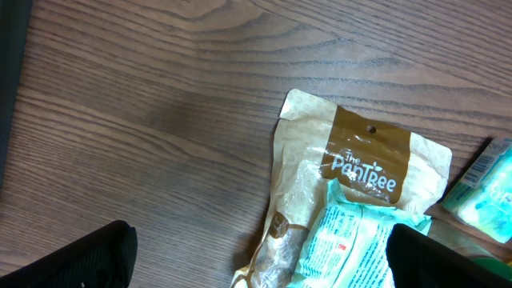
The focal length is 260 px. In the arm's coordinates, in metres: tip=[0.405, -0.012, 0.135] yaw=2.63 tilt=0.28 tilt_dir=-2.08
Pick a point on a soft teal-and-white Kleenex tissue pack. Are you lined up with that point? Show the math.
Soft teal-and-white Kleenex tissue pack: at (477, 201)
Where the gripper would land: (255, 155)
Error right in the picture ≈ 0.182 m
Error up in the picture ≈ -0.030 m
Picture right, in the arm's axes = (cos(yaw), sin(yaw)) = (cos(2.63), sin(2.63)) = (-0.872, 0.490)
Picture up, in the arm's axes = (-sin(yaw), cos(yaw)) = (-0.490, -0.872)
Move = error right × picture right + error up × picture up = 0.182 × (-0.872, 0.490) + (-0.030) × (-0.490, -0.872) = (-0.144, 0.115) m
Goal = tip + move = (0.405, -0.012) + (-0.144, 0.115) = (0.261, 0.103) m
Length of the move = √((-0.144)² + 0.115²) = 0.184 m
Lined up (within 0.02 m)? 0.184 ≥ 0.02, so no
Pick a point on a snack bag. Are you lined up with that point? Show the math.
Snack bag: at (388, 165)
Where the gripper would land: (255, 155)
Error right in the picture ≈ 0.107 m
Error up in the picture ≈ -0.001 m
Picture right, in the arm's axes = (cos(yaw), sin(yaw)) = (cos(2.63), sin(2.63)) = (-0.872, 0.490)
Picture up, in the arm's axes = (-sin(yaw), cos(yaw)) = (-0.490, -0.872)
Move = error right × picture right + error up × picture up = 0.107 × (-0.872, 0.490) + (-0.001) × (-0.490, -0.872) = (-0.093, 0.053) m
Goal = tip + move = (0.405, -0.012) + (-0.093, 0.053) = (0.312, 0.041) m
Length of the move = √((-0.093)² + 0.053²) = 0.107 m
Lined up (within 0.02 m)? 0.107 ≥ 0.02, so no
